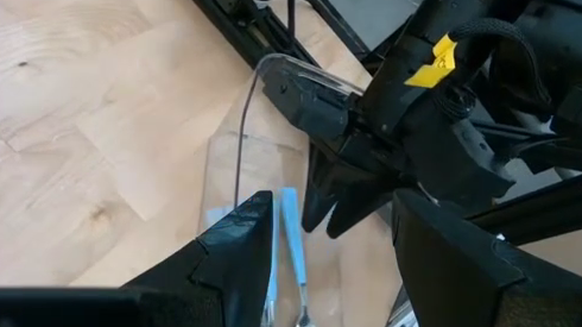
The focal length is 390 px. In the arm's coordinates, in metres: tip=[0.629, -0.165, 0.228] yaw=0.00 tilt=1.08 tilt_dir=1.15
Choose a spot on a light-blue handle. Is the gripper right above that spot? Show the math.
Light-blue handle: at (290, 197)
Going straight down, the gripper lands at: (110, 318)
Error right in the image ~ 0.132 m
Error up in the image ~ 0.118 m
Image right, in the arm's axes = (cos(yaw), sin(yaw)) = (cos(0.00), sin(0.00)) = (1.000, 0.000)
Image up, in the arm's axes = (-sin(yaw), cos(yaw)) = (0.000, 1.000)
Move = error right * image right + error up * image up = 0.132 * (1.000, 0.000) + 0.118 * (0.000, 1.000) = (0.132, 0.118) m
Target = tip + move = (0.629, -0.165) + (0.132, 0.118) = (0.761, -0.047) m
Distance to move = sqrt(0.132**2 + 0.118**2) = 0.177 m
Lined up (within 0.02 m)? 0.177 >= 0.02, so no
